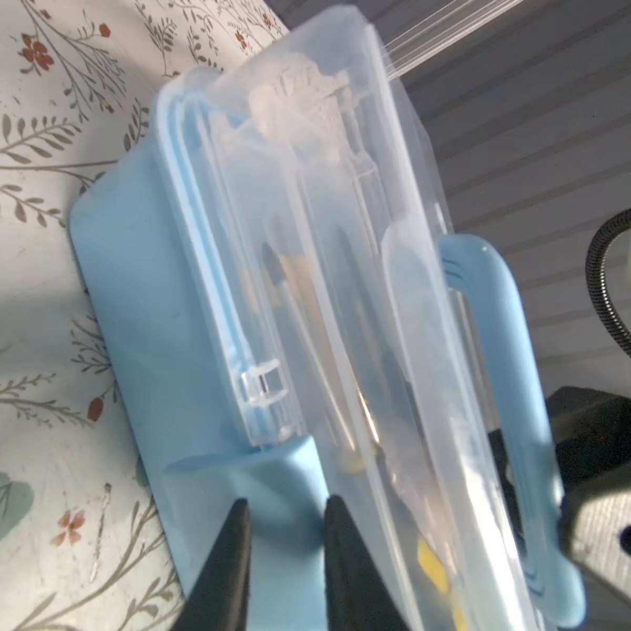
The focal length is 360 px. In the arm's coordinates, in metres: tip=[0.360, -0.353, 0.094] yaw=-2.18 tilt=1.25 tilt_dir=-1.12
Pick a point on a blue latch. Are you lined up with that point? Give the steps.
Blue latch: at (273, 476)
Where the gripper would land if it went straight down: (283, 521)
Gap right in the image ~ -0.007 m
Gap up in the image ~ 0.010 m
Image right, in the arm's axes = (cos(yaw), sin(yaw)) = (cos(-2.18), sin(-2.18)) = (-0.572, -0.820)
Image up, in the arm's axes = (-sin(yaw), cos(yaw)) = (0.820, -0.572)
Move = gap right * image right + gap up * image up = -0.007 * (-0.572, -0.820) + 0.010 * (0.820, -0.572) = (0.012, 0.000) m
New position = tip + move = (0.360, -0.353) + (0.012, 0.000) = (0.372, -0.353) m
Distance to move = sqrt(0.012**2 + 0.000**2) = 0.012 m
Lined up (within 0.02 m)? 0.012 < 0.02, so yes
